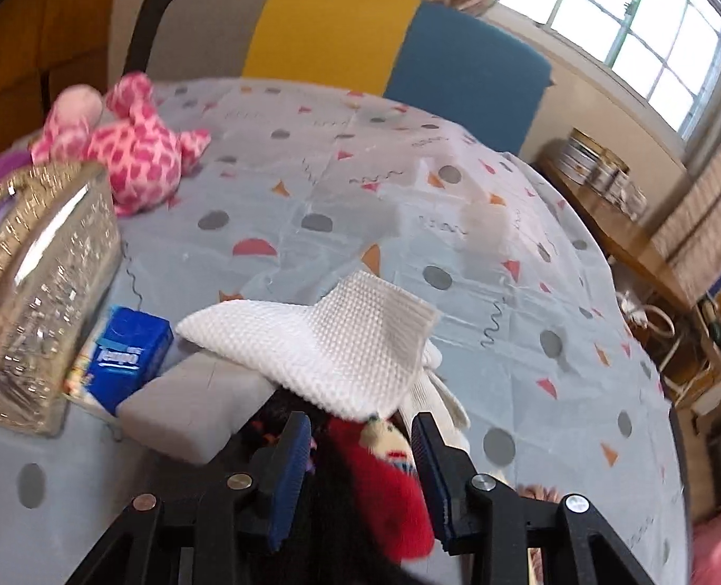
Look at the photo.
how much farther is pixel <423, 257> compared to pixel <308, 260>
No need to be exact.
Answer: 4cm
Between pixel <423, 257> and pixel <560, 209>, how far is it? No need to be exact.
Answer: 43cm
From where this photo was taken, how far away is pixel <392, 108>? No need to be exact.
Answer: 60cm
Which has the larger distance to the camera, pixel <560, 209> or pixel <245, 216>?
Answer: pixel <560, 209>
